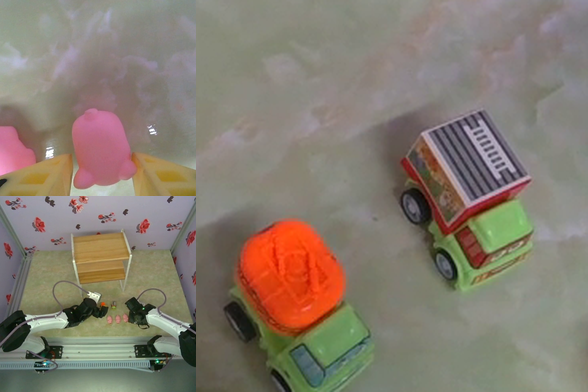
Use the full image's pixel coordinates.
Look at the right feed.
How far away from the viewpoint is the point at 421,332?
0.21 metres

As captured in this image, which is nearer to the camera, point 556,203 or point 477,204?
point 477,204

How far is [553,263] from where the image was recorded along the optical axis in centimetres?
23.6

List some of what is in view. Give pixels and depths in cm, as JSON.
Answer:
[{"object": "grey-topped truck", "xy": [470, 188], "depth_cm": 19.8}, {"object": "orange-topped truck", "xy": [300, 311], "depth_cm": 17.2}]

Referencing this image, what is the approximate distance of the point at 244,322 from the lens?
0.623ft

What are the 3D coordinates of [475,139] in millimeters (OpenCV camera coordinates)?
(27, -19, 205)

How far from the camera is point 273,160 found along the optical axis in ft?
0.74

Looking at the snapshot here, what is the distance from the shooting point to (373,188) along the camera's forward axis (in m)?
0.23

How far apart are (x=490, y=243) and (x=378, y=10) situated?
4.67 inches

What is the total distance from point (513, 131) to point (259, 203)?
0.349ft

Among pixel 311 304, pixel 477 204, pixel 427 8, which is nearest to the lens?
pixel 311 304

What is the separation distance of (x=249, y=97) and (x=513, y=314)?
12.3cm

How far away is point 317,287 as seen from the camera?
0.17m

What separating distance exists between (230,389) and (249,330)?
0.02 meters

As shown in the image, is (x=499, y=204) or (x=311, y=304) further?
(x=499, y=204)

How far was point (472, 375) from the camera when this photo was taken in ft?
0.70

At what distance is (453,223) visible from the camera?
0.21 meters

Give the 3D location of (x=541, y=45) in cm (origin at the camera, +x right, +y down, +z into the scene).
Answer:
(6.5, -6.6, 27.8)
